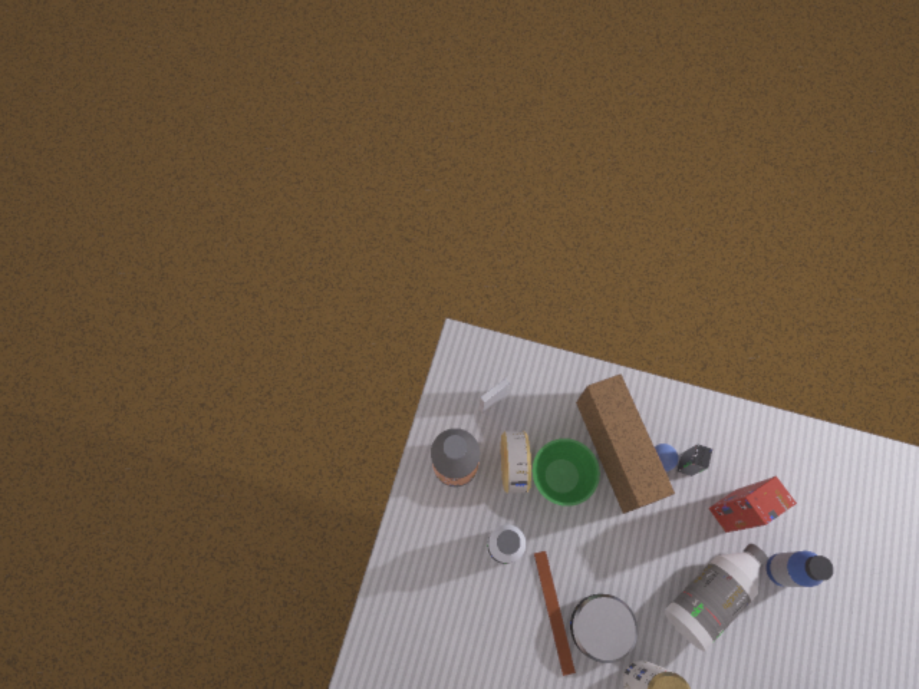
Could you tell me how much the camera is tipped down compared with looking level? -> 71 deg
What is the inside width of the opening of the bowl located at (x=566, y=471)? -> 3.4in
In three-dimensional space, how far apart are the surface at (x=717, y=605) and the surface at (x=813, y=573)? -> 4.8in
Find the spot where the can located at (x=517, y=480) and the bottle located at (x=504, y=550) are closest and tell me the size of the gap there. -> 1.7in
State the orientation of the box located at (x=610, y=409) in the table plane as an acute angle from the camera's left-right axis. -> 70 deg
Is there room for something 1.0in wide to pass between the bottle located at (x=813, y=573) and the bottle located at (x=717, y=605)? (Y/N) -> N
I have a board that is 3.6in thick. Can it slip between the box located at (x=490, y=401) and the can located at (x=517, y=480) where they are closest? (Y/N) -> N
